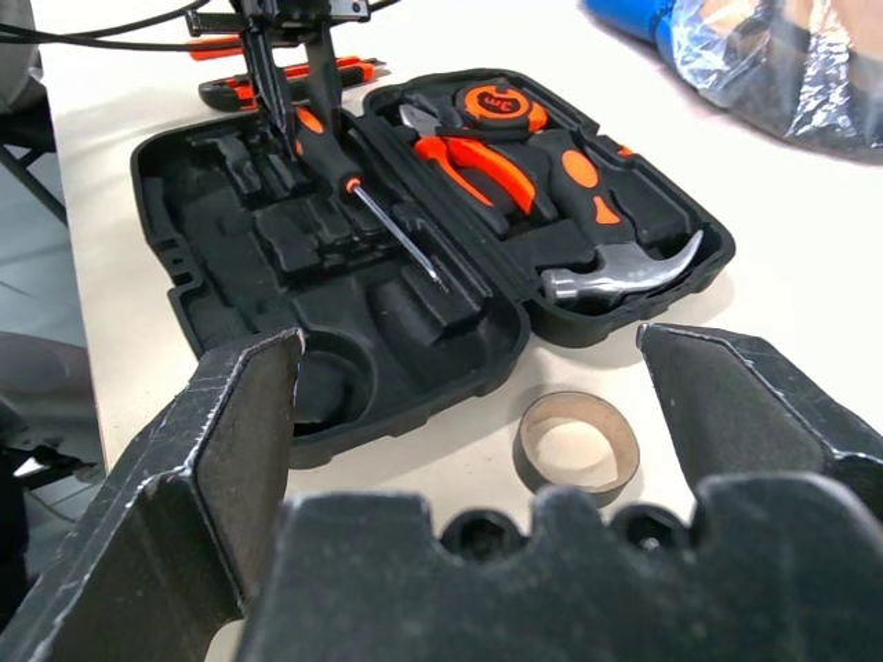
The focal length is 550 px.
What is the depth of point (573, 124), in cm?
38.4
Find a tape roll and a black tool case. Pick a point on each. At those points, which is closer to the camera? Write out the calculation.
Tape roll: at (569, 419), depth ≈ 24.7 cm
Black tool case: at (262, 251), depth ≈ 29.6 cm
Depths: 24.7 < 29.6
Answer: tape roll
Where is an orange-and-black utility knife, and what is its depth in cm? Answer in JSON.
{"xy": [231, 95], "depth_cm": 38.8}
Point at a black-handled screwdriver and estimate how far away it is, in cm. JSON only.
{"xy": [318, 145], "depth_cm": 32.2}
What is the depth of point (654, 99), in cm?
48.7
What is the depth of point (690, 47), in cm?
41.8
